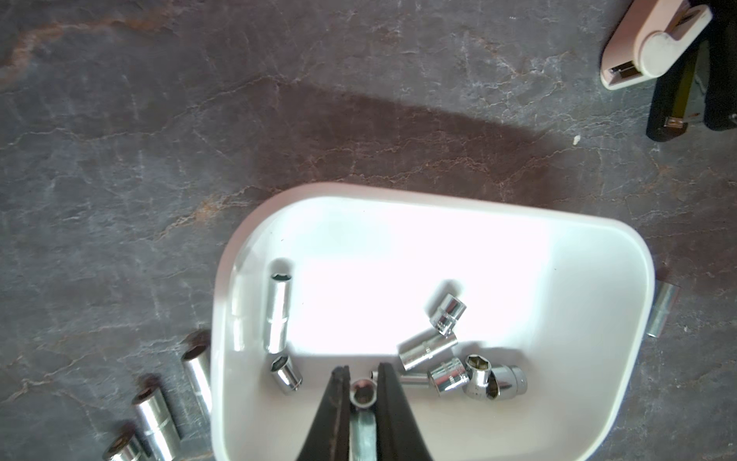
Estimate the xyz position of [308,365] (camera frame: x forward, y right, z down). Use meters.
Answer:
(0.191, -0.044, 0.092)

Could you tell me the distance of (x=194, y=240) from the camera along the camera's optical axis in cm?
16.6

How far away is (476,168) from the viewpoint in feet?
0.633

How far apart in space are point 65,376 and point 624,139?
1.422 feet

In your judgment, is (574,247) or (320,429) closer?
(320,429)

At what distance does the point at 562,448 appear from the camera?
0.606 ft

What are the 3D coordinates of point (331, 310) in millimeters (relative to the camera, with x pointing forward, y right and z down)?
(188, -27, 53)

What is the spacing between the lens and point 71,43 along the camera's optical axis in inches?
5.35

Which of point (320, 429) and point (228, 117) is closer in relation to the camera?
point (320, 429)

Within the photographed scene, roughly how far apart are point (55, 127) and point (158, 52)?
0.224 ft

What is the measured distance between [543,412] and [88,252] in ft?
1.085

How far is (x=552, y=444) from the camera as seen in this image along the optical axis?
0.187m

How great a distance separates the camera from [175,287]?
6.64 inches

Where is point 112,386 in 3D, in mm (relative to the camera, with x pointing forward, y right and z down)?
(172, -172, 98)

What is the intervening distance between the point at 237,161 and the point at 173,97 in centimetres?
4.6

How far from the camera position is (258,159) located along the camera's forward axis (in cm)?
16.4

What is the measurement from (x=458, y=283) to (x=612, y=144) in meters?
0.161

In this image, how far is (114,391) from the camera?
173mm

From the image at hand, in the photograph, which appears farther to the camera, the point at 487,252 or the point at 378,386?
the point at 487,252

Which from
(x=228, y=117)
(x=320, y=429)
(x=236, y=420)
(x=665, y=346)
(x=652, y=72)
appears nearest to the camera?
(x=320, y=429)

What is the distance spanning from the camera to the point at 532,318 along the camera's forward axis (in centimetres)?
22.6

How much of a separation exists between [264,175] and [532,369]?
256 millimetres

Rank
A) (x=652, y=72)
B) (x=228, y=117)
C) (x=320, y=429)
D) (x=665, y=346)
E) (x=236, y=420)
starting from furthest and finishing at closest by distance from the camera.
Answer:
(x=665, y=346) → (x=652, y=72) → (x=228, y=117) → (x=236, y=420) → (x=320, y=429)
